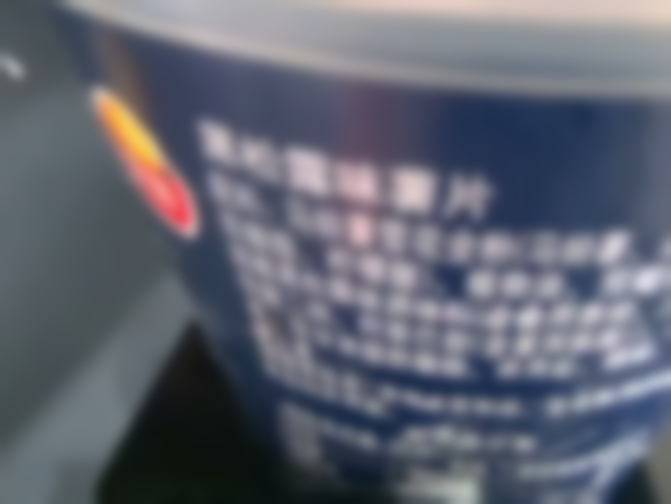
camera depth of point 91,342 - 10.9 inches
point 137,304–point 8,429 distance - 2.7 inches
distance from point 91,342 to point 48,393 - 1.0 inches
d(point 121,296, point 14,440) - 2.8 inches
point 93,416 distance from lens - 10.2 inches
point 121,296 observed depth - 11.4 inches
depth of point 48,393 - 10.4 inches
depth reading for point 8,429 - 10.1 inches
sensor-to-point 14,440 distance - 10.0 inches
